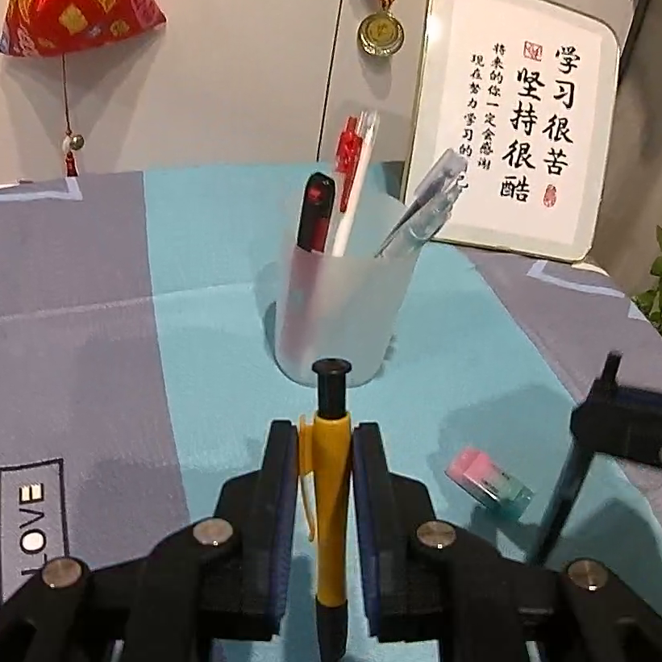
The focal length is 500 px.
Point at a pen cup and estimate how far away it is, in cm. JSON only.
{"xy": [339, 305], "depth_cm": 24.0}
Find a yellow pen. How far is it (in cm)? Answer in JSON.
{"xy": [330, 435], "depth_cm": 11.6}
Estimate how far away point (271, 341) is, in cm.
30.4
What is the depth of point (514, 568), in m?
0.071
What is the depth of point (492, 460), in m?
0.258
